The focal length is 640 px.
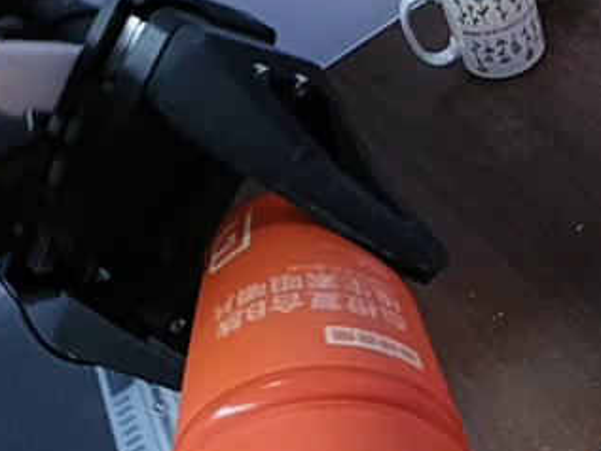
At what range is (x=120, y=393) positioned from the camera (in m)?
0.560

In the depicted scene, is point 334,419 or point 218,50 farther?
point 218,50

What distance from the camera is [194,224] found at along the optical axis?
196 mm

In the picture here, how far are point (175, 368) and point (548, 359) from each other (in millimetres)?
331

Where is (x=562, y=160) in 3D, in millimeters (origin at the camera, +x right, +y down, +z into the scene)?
(220, -54, 509)

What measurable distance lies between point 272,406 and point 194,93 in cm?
7.8

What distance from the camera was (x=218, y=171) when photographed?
19.0 centimetres

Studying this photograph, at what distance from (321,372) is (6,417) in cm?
62.3

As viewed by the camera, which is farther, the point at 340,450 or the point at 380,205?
the point at 380,205

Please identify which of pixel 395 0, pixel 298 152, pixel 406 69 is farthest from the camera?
pixel 395 0

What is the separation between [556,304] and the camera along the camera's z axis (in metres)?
0.438

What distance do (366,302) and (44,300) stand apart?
107mm

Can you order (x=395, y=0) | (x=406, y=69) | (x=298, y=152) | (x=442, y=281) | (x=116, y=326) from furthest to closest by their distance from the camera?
(x=395, y=0) > (x=406, y=69) > (x=442, y=281) > (x=116, y=326) > (x=298, y=152)

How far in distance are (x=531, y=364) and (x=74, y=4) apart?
36.7 cm

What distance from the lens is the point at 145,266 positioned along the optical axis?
18.8 centimetres

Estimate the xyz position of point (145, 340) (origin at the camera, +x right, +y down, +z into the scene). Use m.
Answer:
(-0.040, 0.030, 0.163)

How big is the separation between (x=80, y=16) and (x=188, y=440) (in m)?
0.142

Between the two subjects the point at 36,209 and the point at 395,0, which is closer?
the point at 36,209

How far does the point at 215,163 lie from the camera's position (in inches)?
7.41

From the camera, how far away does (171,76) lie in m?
0.142

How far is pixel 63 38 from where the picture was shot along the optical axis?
0.174 m

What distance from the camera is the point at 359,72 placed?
692 mm

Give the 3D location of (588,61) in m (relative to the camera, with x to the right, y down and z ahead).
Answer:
(0.275, -0.156, 0.559)
